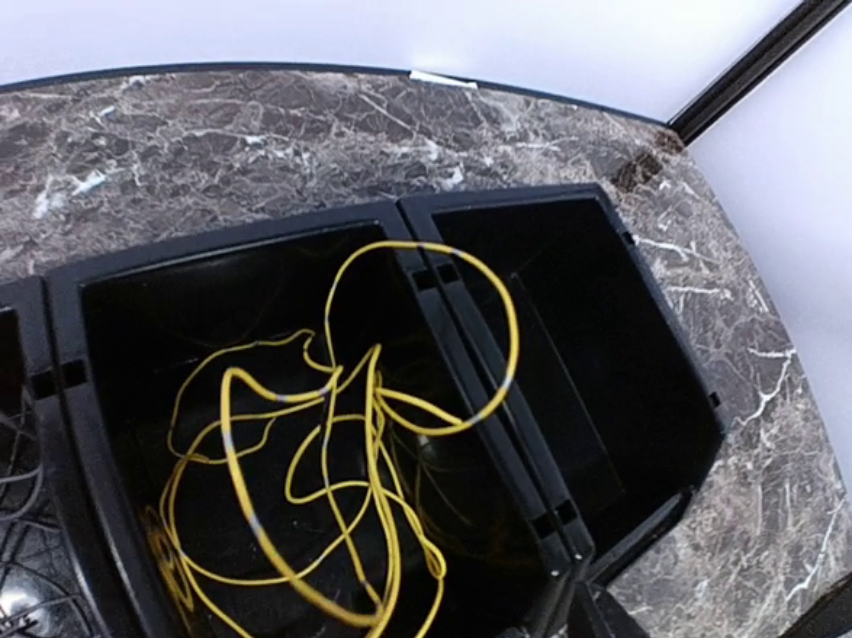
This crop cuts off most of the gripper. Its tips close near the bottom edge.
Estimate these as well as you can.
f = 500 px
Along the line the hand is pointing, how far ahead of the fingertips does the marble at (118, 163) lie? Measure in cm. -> 16.7 cm
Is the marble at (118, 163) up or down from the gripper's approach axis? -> up
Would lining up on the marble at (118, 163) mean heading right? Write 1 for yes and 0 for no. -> 0
